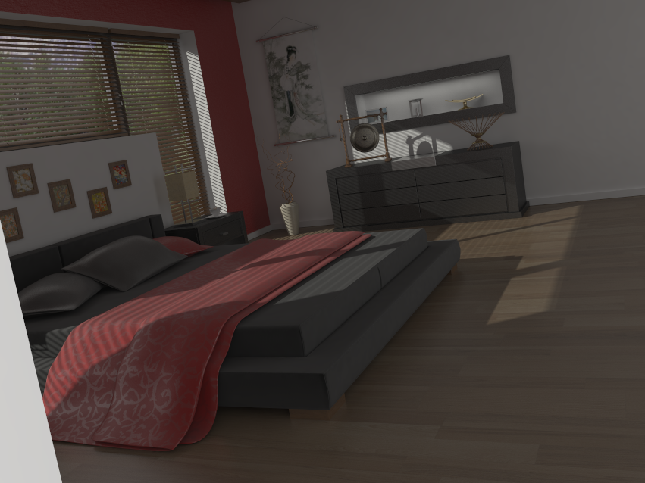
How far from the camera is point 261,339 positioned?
265 centimetres

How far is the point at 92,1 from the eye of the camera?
5060 mm

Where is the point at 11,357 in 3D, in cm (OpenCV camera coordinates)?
(-10, 4, 21)

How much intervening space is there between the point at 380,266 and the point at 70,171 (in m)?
2.43

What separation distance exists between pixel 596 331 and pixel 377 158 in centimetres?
404

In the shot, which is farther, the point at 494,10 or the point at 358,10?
the point at 358,10

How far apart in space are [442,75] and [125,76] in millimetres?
2845

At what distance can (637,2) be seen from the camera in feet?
18.0

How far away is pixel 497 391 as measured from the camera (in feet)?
8.06

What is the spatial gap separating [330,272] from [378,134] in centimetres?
316

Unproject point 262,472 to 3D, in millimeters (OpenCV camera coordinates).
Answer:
(-190, 732, 2141)

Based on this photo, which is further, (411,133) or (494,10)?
(411,133)

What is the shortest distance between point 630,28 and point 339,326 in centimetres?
420

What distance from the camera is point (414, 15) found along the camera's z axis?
6.21 m

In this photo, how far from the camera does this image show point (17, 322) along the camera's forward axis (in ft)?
0.69

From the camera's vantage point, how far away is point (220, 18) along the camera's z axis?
22.0ft

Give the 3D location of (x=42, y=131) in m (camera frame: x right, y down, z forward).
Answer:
(-2.00, -0.79, 4.75)

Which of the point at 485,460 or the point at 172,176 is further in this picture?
the point at 172,176

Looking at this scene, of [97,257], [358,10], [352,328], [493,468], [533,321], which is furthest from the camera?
[358,10]

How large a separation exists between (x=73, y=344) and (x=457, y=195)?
3795mm

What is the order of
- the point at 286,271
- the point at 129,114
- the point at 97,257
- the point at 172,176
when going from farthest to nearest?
the point at 129,114 > the point at 172,176 > the point at 97,257 > the point at 286,271

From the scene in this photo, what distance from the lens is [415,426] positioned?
7.50ft

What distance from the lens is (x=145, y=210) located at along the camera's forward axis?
5299mm
